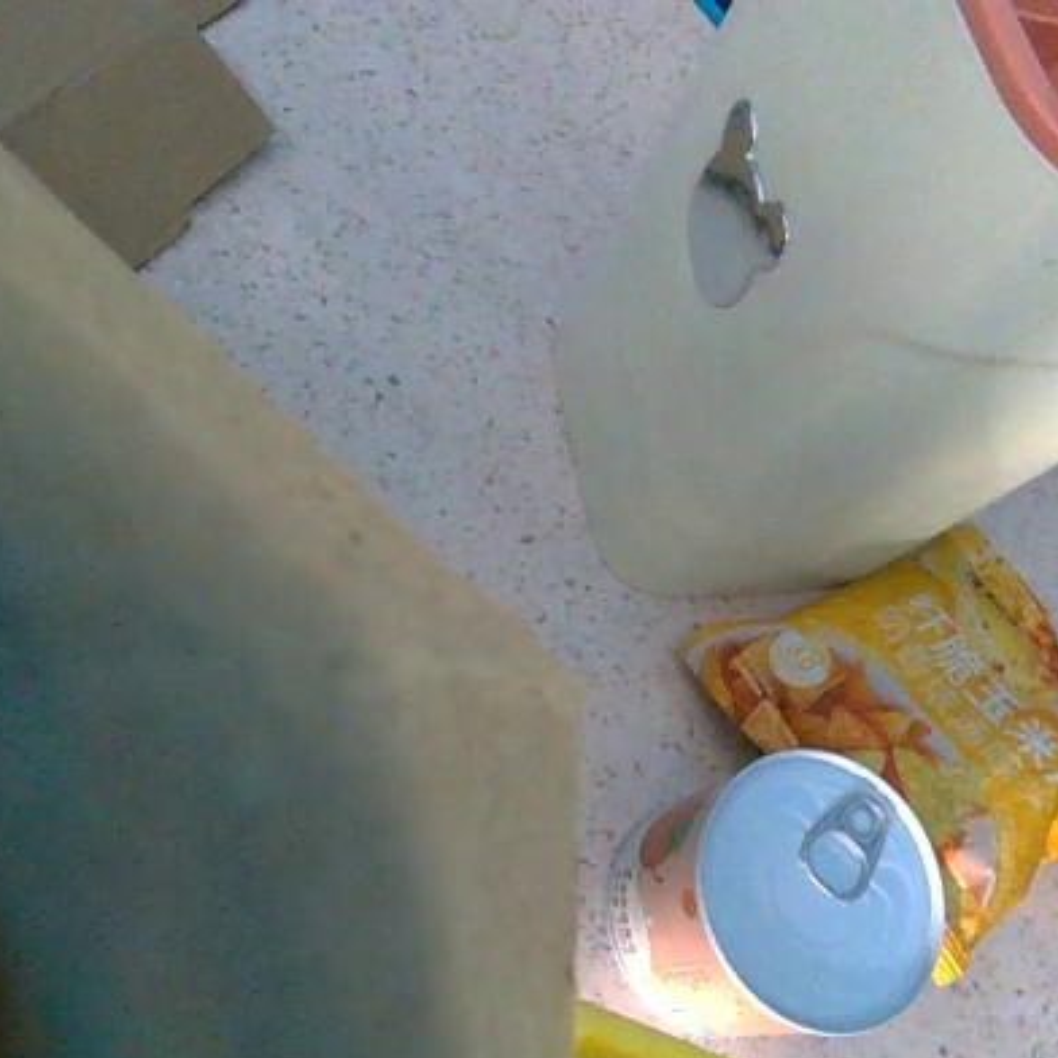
**Question:** How wide do my fingers need to spread to hold the small can at pixel <778, 902>? Roughly is fine. Use a full sentence.
**Answer:** The small can at pixel <778, 902> measures 9 cm across.

**Question:** nearer the camera? the cardboard at pixel <112, 101> or the small can at pixel <778, 902>
Use a full sentence.
**Answer:** The cardboard at pixel <112, 101> and the small can at pixel <778, 902> differ in depth, and the closer of them is the small can.

